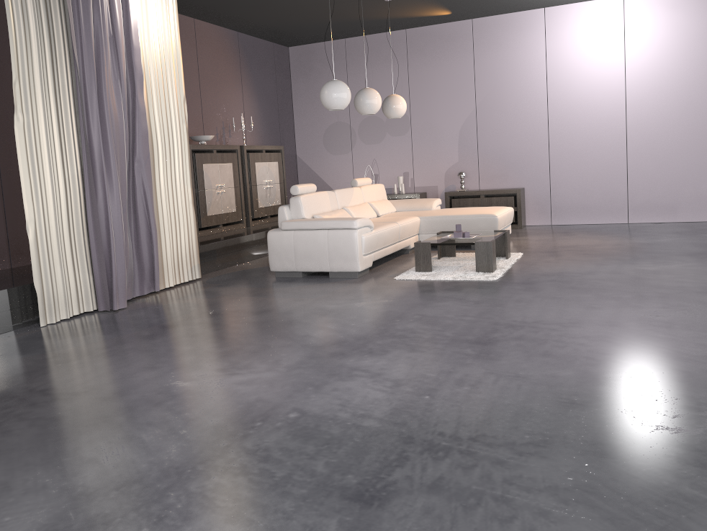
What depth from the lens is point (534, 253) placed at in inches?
258

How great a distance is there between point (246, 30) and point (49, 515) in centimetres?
797

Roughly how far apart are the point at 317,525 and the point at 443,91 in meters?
8.33

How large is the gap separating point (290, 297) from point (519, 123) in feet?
17.6

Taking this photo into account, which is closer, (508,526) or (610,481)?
(508,526)

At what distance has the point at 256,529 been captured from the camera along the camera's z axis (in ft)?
5.96

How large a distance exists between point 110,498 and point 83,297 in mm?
3198

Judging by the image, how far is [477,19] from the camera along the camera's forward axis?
353 inches

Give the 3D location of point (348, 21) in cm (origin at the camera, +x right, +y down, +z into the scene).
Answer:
(-6, -337, 864)

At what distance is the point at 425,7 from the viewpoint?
321 inches

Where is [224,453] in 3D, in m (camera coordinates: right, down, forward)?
(-0.46, 0.67, 2.31)

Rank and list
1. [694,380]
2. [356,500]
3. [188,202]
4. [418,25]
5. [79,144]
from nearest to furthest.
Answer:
1. [356,500]
2. [694,380]
3. [79,144]
4. [188,202]
5. [418,25]

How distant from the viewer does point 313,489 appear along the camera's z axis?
6.62 ft

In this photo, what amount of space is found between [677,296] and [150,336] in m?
3.47

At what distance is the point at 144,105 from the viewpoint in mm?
5265

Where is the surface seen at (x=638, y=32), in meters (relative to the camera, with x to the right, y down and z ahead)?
(3.72, -3.04, 8.22)

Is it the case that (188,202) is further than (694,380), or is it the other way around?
(188,202)

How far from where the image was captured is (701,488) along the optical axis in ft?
6.19

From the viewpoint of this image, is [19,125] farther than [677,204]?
No

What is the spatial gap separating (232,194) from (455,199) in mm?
3180

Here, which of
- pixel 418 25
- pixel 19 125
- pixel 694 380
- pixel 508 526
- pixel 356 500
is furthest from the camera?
pixel 418 25

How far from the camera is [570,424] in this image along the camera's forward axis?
238 centimetres

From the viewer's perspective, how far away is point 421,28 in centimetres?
930
